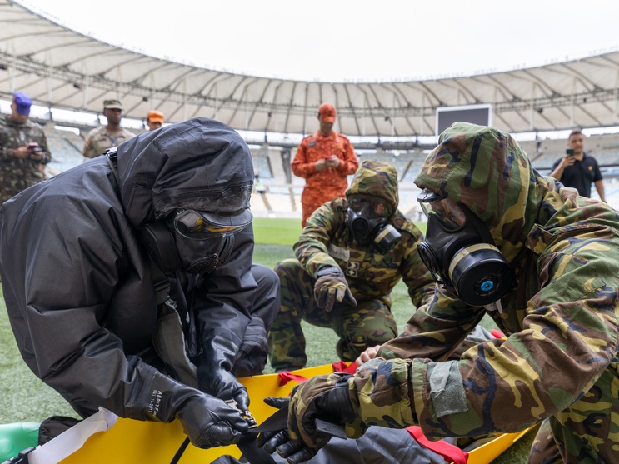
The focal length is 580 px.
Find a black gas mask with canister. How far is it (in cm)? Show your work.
Position in the image: (462, 252)
Opposite edges: (421, 192), (495, 301)
Apparent size = sqrt((495 - 421)^2 + (301 - 192)^2) = 132 px
Real size: about 26.8 cm
Depth = focal length * real size / apparent size = 580 * 26.8 / 132 = 117.8 cm
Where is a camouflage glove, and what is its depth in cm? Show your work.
Position in the image: (307, 416)
Opposite edges: (268, 452), (351, 378)
Apparent size = sqrt((351 - 268)^2 + (452 - 378)^2) = 111 px
Real size: about 20.7 cm
Depth = focal length * real size / apparent size = 580 * 20.7 / 111 = 108.2 cm
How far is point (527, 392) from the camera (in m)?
0.957
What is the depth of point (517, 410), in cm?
96.5
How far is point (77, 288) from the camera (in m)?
1.247
